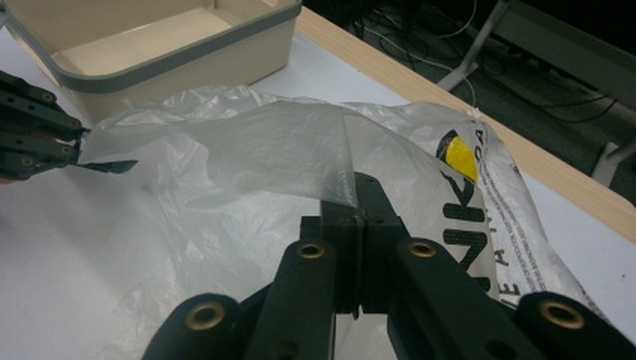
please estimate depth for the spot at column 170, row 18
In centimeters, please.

It's 45 cm away.

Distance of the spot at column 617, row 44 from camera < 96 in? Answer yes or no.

yes

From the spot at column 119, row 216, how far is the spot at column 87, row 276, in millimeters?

Roughly 53 mm in a straight line.

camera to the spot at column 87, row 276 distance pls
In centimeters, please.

Around 25 cm.

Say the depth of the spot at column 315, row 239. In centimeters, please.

The depth is 8 cm.

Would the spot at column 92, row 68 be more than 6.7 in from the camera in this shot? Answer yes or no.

yes

